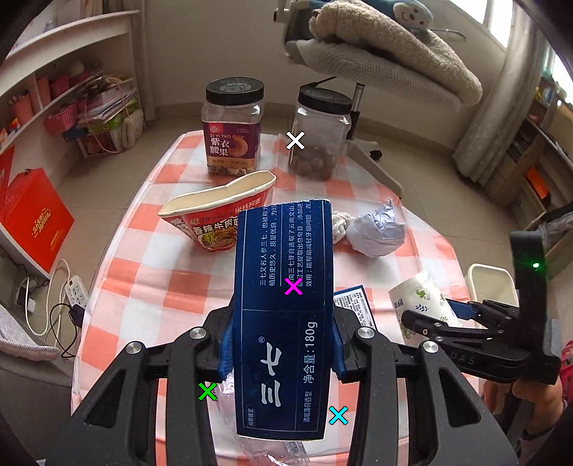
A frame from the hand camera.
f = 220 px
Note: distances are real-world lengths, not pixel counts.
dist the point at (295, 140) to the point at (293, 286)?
33.3 cm.
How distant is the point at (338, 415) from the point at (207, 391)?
15.2 cm.
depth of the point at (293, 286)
8.7 cm.
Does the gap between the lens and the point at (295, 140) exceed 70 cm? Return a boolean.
False
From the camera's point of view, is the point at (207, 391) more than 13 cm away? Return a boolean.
True
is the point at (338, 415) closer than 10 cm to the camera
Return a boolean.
False
